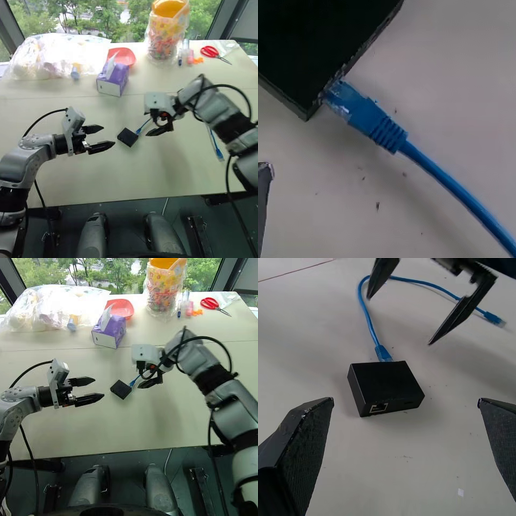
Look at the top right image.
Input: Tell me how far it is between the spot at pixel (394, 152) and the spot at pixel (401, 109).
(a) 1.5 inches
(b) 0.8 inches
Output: b
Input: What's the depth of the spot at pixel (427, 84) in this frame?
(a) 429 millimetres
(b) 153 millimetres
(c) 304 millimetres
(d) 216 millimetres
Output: b
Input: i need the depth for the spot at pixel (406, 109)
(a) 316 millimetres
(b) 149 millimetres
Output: b
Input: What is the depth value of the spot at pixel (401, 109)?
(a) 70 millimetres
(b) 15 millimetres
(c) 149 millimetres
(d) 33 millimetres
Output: c
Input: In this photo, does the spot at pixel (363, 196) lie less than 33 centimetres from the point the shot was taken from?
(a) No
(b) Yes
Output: b
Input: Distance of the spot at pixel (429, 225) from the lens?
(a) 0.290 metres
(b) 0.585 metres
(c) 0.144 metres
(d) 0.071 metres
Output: c
